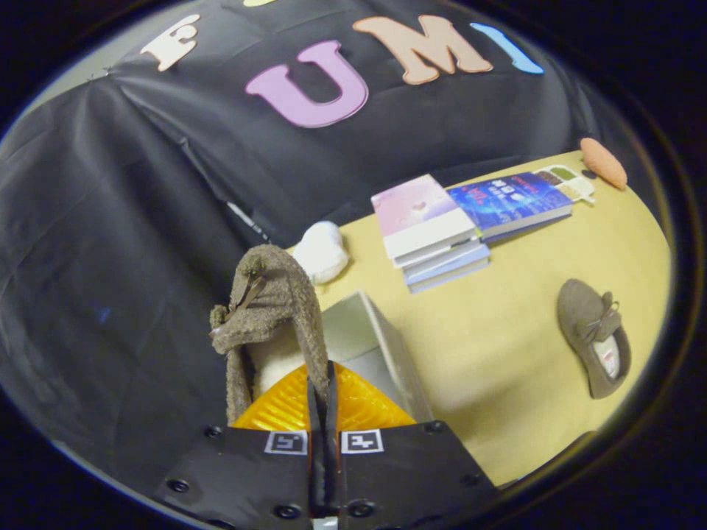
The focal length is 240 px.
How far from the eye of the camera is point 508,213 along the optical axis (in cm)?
38.8

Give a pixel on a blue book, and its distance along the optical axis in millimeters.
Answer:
(509,203), 405 millimeters

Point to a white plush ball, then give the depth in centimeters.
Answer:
(322,252), 51.6 centimeters

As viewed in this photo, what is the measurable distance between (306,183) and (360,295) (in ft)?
2.005

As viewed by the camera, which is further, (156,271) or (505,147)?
(505,147)

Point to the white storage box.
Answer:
[381,346]

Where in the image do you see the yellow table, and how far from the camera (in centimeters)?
(509,383), 25.4 centimeters

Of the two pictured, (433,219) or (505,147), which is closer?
(433,219)

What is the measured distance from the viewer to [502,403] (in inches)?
9.36

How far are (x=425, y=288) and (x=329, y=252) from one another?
0.714ft

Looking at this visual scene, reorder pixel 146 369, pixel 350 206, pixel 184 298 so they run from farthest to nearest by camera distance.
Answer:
pixel 350 206
pixel 184 298
pixel 146 369

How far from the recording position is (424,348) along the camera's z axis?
36.4 cm

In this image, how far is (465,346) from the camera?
333 mm

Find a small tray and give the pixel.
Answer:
(565, 180)

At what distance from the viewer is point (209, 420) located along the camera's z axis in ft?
1.328

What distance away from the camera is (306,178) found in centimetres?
73.6

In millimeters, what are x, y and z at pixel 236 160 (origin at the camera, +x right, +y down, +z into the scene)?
(-369, -400, 656)

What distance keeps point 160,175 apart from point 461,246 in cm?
82.4

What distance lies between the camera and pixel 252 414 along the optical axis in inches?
3.04

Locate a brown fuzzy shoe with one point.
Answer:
[270, 309]

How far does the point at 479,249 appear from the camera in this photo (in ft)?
1.312

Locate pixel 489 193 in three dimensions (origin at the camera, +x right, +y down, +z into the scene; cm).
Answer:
(30.1, -17.9, 44.9)

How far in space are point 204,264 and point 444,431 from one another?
0.741 meters
